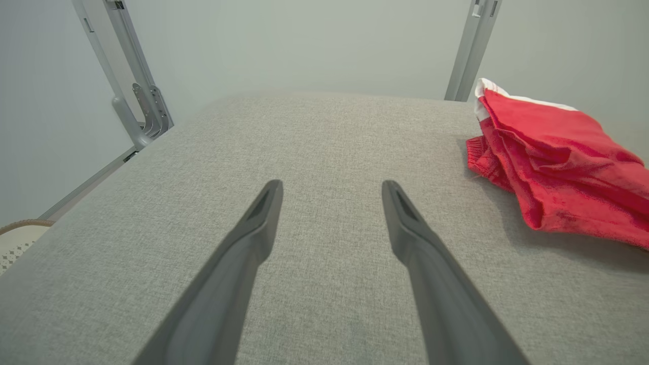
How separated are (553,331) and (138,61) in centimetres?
110.5

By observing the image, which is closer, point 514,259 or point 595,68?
point 514,259

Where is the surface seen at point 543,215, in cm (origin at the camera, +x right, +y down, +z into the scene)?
(15.1, 3.0, 16.7)

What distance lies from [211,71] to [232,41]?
0.433 ft

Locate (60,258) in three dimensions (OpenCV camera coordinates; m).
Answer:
(-0.231, 0.075, 0.199)

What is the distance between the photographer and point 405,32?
2.096ft

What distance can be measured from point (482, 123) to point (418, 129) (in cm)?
8.7

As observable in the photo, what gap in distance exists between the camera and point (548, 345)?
0.14 meters

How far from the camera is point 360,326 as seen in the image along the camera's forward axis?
156 millimetres

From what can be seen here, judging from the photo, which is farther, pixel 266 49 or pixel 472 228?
pixel 266 49

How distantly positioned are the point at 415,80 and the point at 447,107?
0.36 m

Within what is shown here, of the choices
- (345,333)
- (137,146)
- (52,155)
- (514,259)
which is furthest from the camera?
(137,146)

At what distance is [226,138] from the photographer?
0.33m

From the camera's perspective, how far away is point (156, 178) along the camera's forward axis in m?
0.27

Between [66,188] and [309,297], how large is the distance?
0.86 meters

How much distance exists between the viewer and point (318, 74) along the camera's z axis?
74.2 cm

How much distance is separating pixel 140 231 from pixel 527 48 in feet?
2.88

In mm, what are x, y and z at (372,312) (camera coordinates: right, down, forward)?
(31, 92, 161)

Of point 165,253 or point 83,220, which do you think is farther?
point 83,220

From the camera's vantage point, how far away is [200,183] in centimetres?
25.7

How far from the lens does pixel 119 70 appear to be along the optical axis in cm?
76.6

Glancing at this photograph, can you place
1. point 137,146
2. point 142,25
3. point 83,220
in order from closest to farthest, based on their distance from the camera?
point 83,220 < point 142,25 < point 137,146

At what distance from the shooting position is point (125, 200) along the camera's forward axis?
246 millimetres
